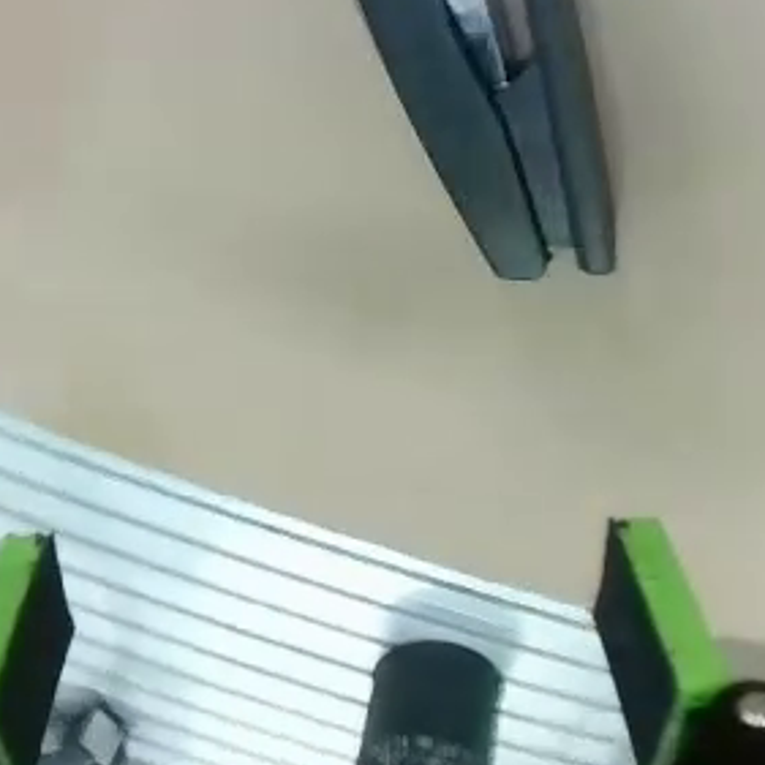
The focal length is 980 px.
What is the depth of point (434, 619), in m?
0.528
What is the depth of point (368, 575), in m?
0.525
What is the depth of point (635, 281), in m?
0.270
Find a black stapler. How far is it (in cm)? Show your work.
Position in the image: (507, 121)
Opposite edges: (395, 89), (581, 27)
Apparent size = √((581 - 395)² + (89 - 27)²) = 196 px
Actual size ≈ 4.9 cm
Distance = focal length · actual size / apparent size = 980 · 4.9 / 196 = 24.5 cm
